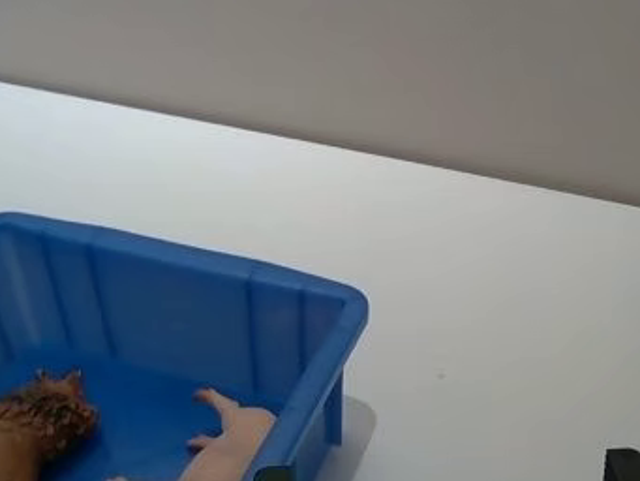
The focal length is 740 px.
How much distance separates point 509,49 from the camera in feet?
1.607

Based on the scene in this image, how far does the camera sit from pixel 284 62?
21.95 inches

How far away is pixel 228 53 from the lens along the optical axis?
0.571m

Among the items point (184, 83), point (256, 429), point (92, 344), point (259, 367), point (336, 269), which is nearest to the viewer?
point (256, 429)

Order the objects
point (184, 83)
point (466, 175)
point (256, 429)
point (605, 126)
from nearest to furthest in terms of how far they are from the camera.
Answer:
point (256, 429)
point (605, 126)
point (466, 175)
point (184, 83)

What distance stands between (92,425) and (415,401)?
144 mm

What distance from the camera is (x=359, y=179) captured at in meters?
0.523

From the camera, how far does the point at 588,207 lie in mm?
494

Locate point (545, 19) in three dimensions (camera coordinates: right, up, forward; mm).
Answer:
(146, 143, 471)

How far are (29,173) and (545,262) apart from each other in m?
0.343

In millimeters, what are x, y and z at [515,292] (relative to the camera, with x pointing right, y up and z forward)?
(114, -30, 421)

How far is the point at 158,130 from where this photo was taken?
22.82 inches

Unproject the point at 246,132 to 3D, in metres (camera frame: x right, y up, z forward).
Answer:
(-0.053, 0.081, 0.580)

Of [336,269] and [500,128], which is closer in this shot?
[336,269]

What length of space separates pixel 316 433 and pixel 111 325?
0.385ft

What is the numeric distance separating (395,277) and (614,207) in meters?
0.177

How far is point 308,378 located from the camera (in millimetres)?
263

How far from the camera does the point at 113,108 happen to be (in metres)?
0.612

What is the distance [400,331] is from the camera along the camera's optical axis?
1.288 ft

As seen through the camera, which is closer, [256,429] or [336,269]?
[256,429]

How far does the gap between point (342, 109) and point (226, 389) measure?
0.897 feet

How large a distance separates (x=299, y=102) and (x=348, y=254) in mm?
165

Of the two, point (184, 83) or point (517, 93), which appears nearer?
point (517, 93)
